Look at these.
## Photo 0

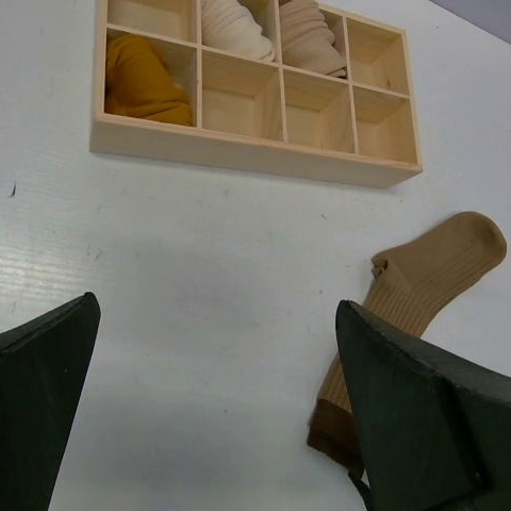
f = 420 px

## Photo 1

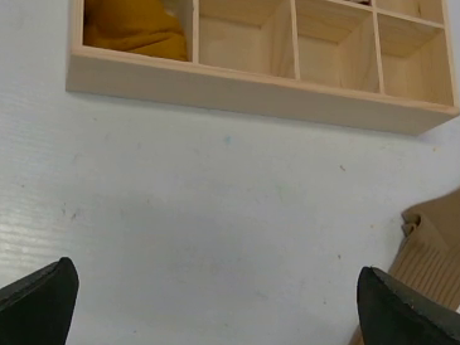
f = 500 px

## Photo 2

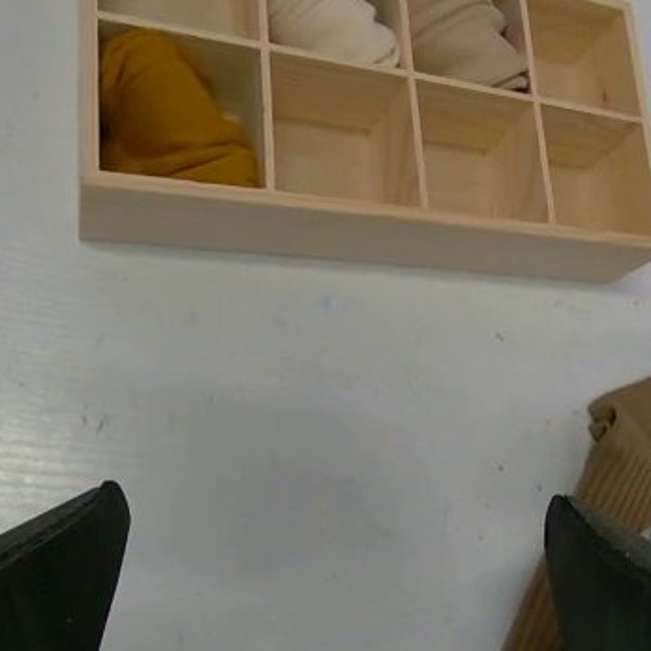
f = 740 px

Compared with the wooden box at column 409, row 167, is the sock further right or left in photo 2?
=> left
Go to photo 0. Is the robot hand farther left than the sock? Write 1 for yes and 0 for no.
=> 0
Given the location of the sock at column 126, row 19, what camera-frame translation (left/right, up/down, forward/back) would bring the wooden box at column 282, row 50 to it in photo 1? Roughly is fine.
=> 11 cm left, 0 cm up, 6 cm back
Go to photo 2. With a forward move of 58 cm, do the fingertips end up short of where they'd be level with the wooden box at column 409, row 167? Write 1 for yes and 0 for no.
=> 0
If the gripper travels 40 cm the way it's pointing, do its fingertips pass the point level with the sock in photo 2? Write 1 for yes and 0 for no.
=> 1
